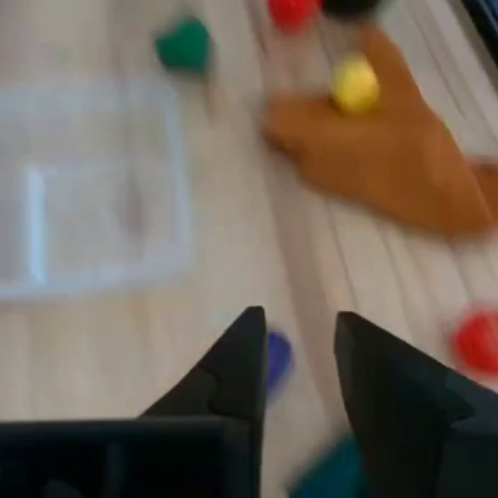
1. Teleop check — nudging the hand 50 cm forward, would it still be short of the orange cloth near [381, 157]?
No.
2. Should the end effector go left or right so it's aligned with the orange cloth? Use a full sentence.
With the gripper as reference, the orange cloth sits to the right.
